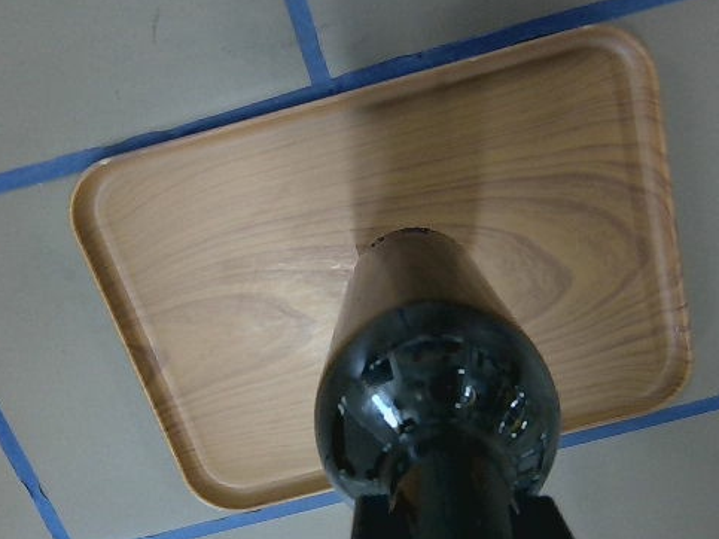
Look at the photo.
What distance separates the point at (420, 454) from the camera?
17.5 cm.
What distance separates the point at (542, 192) from the camera?
36.9 cm.
What distance separates the point at (609, 11) from the camera?
34.1 cm.
What distance separates the point at (55, 17) from the camera?
34.8 cm.
What distance separates the point at (691, 483) from the camera?
43.0 cm.
What distance separates the point at (544, 451) from the camera?
20.6 cm.
Say the depth of the point at (201, 410).
41.5 cm.
What is the true 3D distance from the point at (691, 483) to the point at (542, 192)?
22.2 cm.
